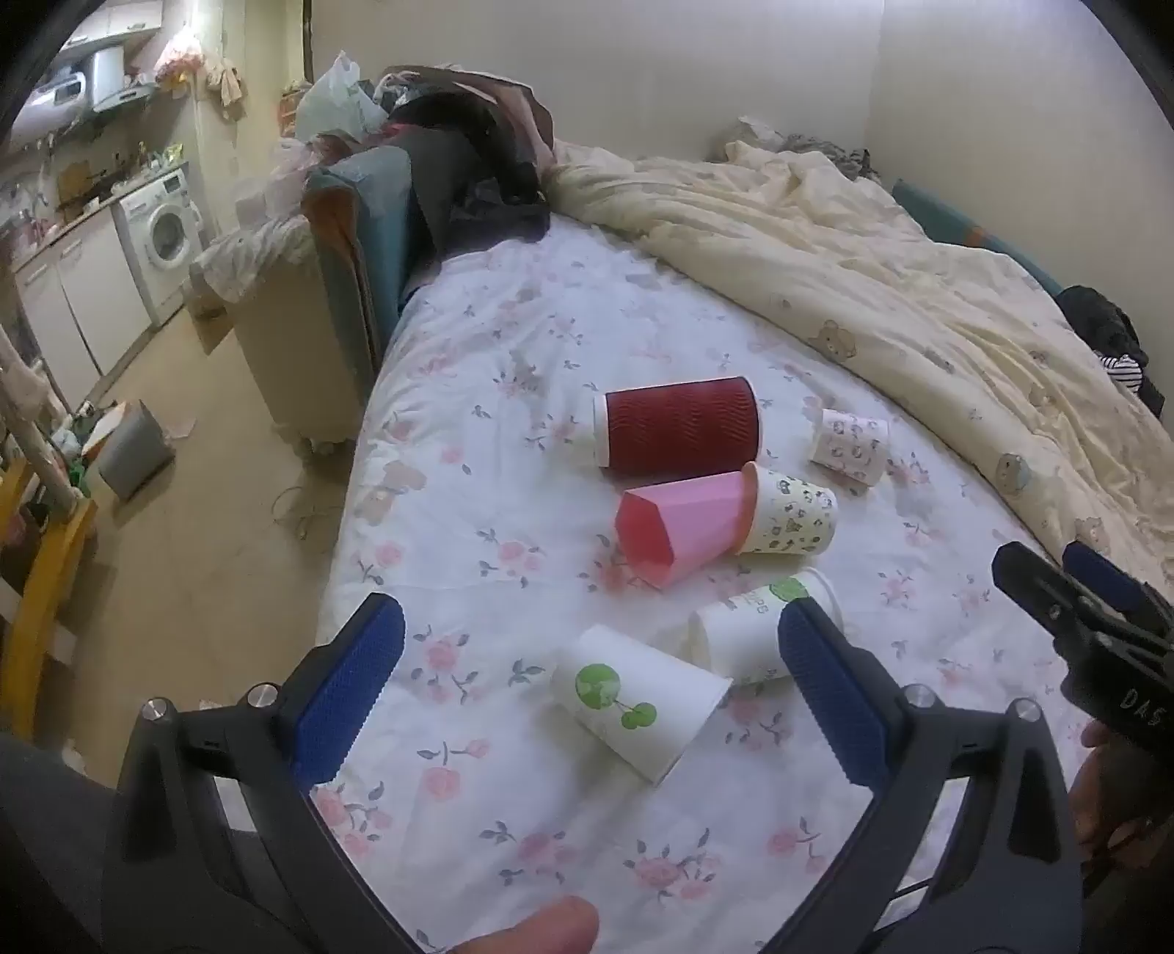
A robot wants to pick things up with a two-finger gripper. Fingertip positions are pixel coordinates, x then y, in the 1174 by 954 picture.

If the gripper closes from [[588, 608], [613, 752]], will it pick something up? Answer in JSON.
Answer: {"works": false, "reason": "slips"}

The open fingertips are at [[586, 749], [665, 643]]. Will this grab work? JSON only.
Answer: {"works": true}

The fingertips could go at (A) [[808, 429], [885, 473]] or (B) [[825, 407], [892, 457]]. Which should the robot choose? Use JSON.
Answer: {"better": "A", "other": "slips"}

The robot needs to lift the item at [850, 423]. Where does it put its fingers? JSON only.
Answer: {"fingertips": [[815, 419], [885, 474]]}

